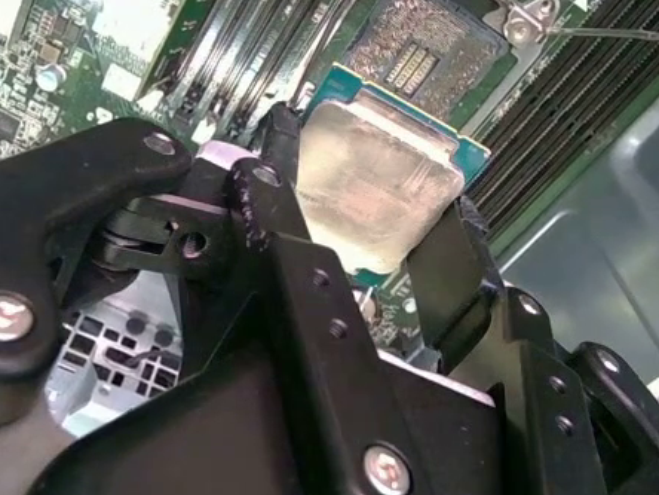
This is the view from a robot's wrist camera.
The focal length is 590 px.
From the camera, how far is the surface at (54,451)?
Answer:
About 61 millimetres
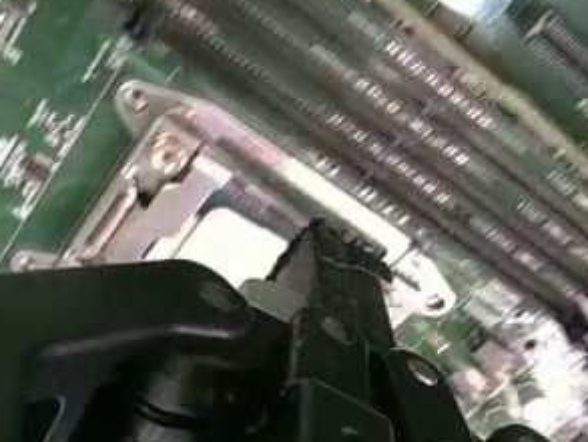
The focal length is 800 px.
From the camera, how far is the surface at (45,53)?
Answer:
About 183 millimetres
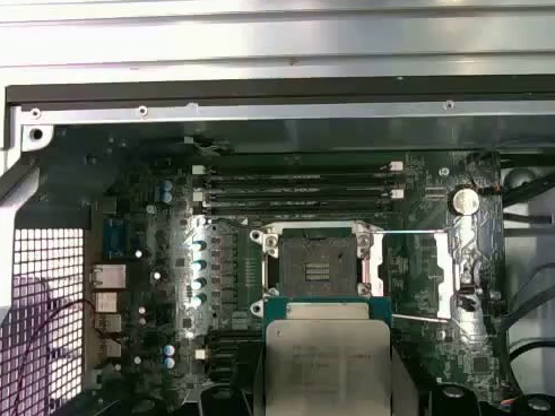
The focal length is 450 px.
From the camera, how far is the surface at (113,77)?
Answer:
About 386 millimetres
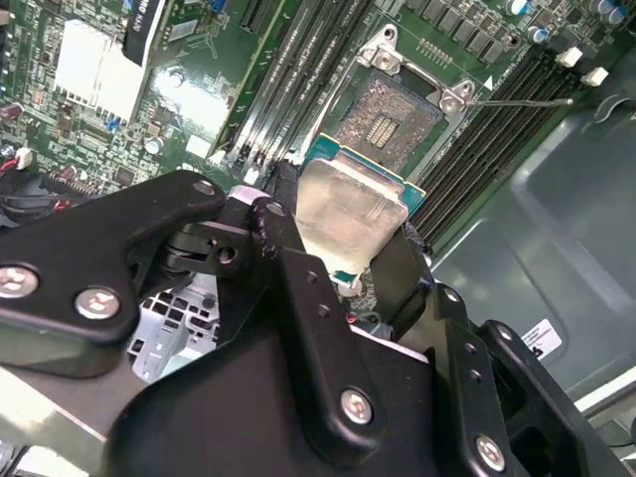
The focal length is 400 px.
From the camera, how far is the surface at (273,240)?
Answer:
About 96 millimetres
